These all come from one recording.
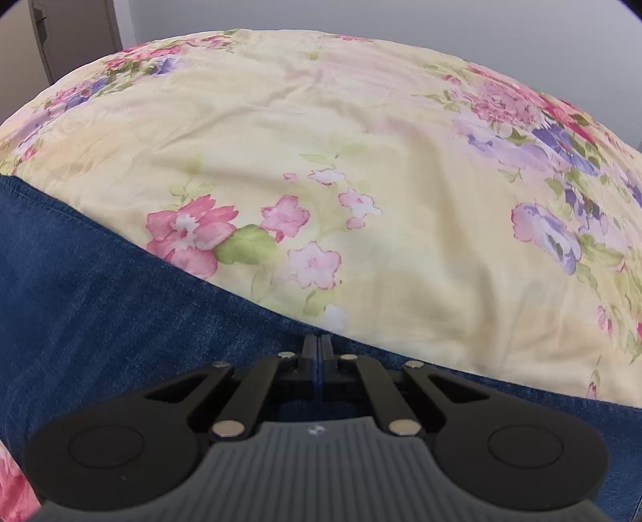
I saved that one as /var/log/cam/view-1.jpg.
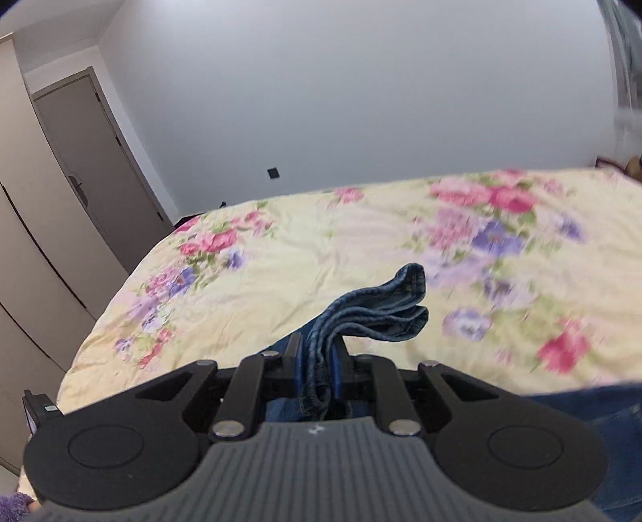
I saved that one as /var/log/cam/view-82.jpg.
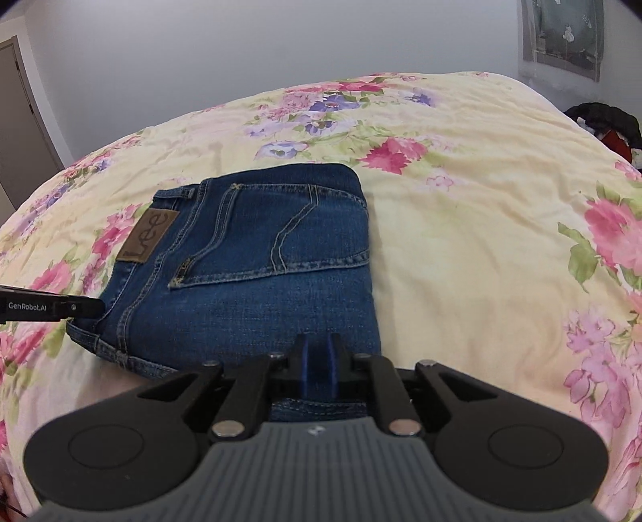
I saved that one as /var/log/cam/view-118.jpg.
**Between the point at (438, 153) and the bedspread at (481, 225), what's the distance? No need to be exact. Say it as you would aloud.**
fourteen centimetres

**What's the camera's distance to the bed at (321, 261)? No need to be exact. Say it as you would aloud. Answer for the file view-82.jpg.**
seventy-two centimetres

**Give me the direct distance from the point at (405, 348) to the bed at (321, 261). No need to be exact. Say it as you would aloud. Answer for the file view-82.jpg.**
thirty-three centimetres

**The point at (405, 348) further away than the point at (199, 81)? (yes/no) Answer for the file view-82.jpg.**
no

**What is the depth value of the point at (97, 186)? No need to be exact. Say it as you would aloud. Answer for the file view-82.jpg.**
two hundred centimetres

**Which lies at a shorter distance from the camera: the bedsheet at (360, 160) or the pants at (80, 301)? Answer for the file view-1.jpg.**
the pants

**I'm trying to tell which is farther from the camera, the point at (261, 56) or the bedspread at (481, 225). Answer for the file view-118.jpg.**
the point at (261, 56)

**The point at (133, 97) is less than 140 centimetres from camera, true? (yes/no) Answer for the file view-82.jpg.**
no

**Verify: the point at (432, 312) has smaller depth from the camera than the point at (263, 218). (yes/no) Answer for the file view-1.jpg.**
yes

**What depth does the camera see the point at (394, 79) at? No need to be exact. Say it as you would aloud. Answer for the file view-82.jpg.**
one hundred forty-four centimetres

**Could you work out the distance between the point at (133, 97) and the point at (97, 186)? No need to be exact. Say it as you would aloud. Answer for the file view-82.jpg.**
eighty-nine centimetres

